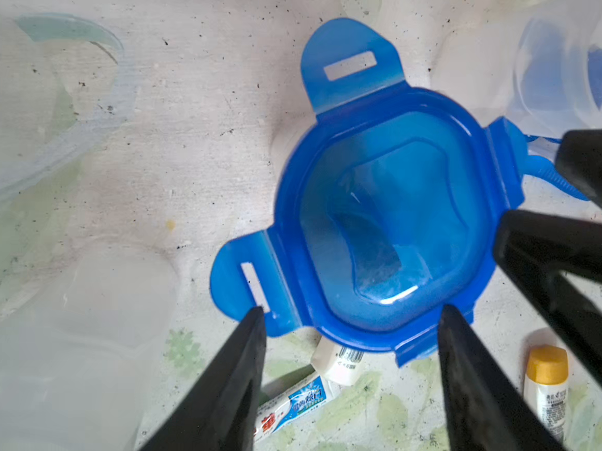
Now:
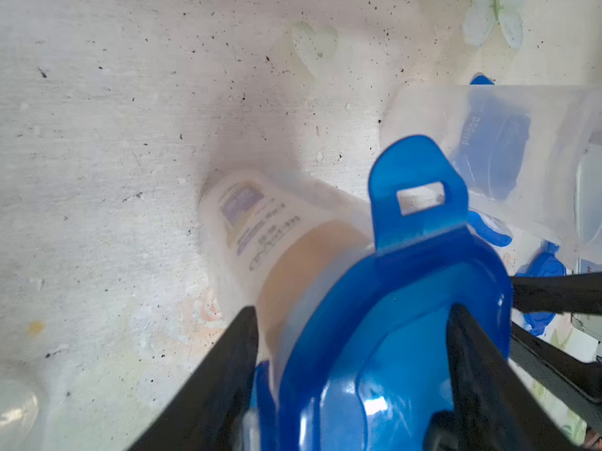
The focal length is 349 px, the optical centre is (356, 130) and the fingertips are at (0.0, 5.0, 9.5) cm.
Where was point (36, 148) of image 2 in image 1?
[164, 95]
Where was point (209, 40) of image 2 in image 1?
[273, 8]
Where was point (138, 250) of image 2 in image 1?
[233, 174]
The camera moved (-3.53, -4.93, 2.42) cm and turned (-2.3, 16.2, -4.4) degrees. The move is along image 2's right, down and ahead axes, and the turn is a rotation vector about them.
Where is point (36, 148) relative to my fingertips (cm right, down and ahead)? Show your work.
Same point in image 1: (164, 95)
Lens distortion: small
With the camera's turn undone = (164, 95) rotated by (2.3, -16.2, 4.4) degrees = (10, 48)
Shift in y = 48 - 148 = -100 px
Pixels from centre = 48 - 130 = -82 px
Depth = (focal length · move down - pixels from centre · move ahead) / shift = (349 · (-4.93) - (-82) · 2.42) / (-100) = (-1720.57 - (-198.44)) / (-100) = -1522.13 / (-100) = 15.2 cm
Right of the camera = (x - centre x) · depth / focal length = (36 - 356) · 15.2 / 349 = -13.9 cm
Down from the camera = (y - centre y) · depth / focal length = (148 - 130) · 15.2 / 349 = 0.8 cm
Offset = (right, down, depth) - fingertips = (-13.9, 0.8, 15.2) - (0.0, 5.0, 9.5) = (-13.9, -4.2, 5.7) cm
Between the fingers? no
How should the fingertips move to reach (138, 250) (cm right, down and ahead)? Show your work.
Same point in image 1: (233, 174)
Lens distortion: small
With the camera's turn undone = (233, 174) rotated by (2.3, -16.2, 4.4) degrees = (104, 150)
Shift in y = 150 - 250 = -100 px
Pixels from centre = 150 - 130 = 20 px
Depth = (focal length · move down - pixels from centre · move ahead) / shift = (349 · (-4.93) - 20 · 2.42) / (-100) = (-1720.57 - 48.4) / (-100) = -1768.97 / (-100) = 17.7 cm
Right of the camera ≈ -11.0 cm
Down from the camera ≈ 5.7 cm
Offset = (right, down, depth) - fingertips = (-11.0, 5.7, 17.7) - (0.0, 5.0, 9.5) = (-11.0, 0.7, 8.2) cm
Between the fingers? no
